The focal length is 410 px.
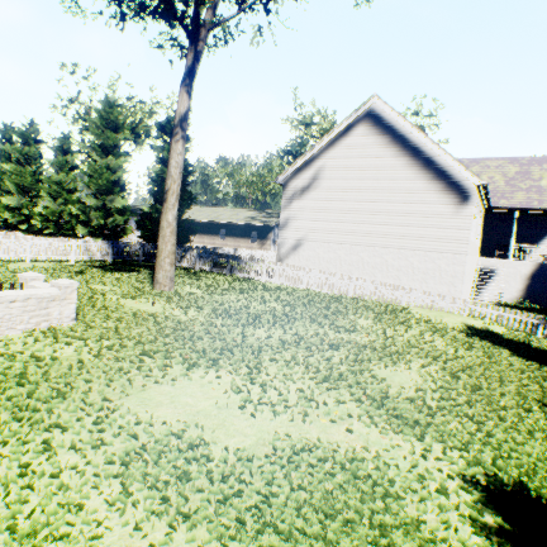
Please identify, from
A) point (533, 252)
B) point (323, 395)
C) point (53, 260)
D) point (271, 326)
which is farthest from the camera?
point (533, 252)

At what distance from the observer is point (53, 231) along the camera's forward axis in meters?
39.1

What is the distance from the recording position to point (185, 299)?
13.9 meters

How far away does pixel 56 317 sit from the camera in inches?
351

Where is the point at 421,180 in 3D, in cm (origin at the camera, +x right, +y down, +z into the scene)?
(734, -465, 2051)

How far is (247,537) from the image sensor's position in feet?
12.0

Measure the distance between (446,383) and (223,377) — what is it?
5000 millimetres

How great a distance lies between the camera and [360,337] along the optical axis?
458 inches

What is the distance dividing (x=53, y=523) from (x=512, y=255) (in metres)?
32.5

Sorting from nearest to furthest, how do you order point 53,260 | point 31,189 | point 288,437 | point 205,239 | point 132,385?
point 288,437
point 132,385
point 53,260
point 31,189
point 205,239

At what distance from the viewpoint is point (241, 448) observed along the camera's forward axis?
16.6 feet

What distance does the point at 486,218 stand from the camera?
30.3 m

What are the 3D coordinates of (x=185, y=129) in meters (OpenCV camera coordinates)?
(-3.48, -5.65, 15.75)

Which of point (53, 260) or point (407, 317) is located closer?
point (407, 317)

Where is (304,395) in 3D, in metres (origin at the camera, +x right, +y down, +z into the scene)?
(0.52, 2.10, 7.00)

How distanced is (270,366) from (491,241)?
89.9 feet

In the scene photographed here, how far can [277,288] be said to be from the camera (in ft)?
67.3

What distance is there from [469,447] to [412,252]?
15.5 m

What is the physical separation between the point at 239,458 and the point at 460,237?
18.0 metres

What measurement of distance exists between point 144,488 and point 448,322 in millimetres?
15028

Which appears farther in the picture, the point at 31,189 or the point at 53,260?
the point at 31,189

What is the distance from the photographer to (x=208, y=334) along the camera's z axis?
9609mm

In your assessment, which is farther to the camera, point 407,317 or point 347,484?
point 407,317
